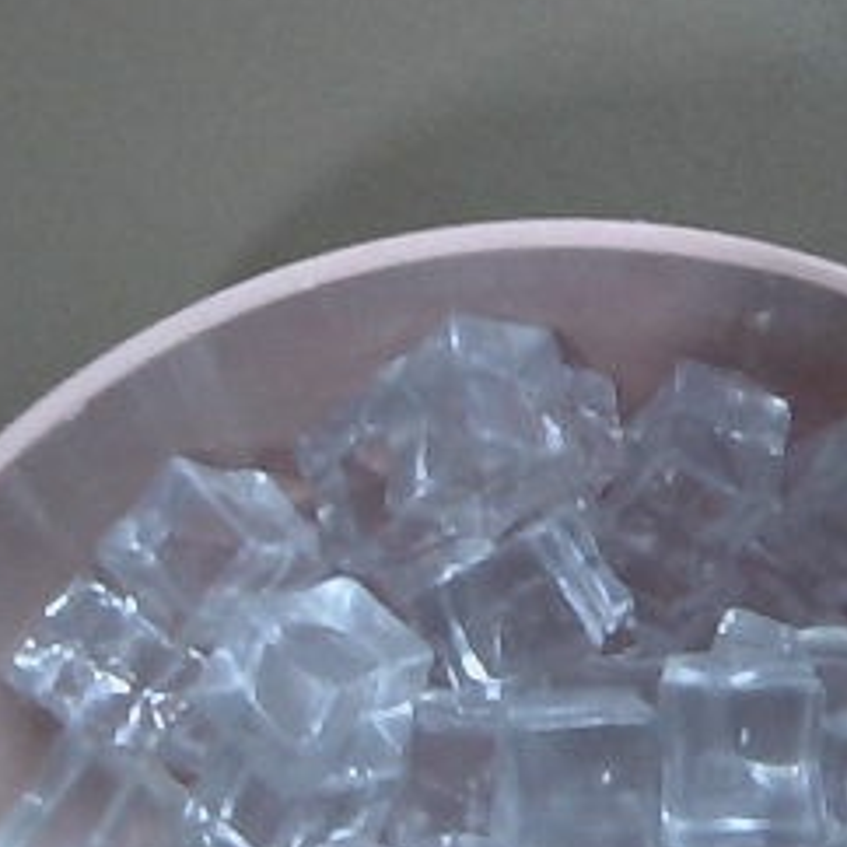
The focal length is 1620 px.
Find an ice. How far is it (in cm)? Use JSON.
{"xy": [740, 712], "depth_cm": 22.7}
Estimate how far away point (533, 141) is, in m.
0.294
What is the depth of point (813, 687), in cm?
22.8
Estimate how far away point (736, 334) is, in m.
0.225
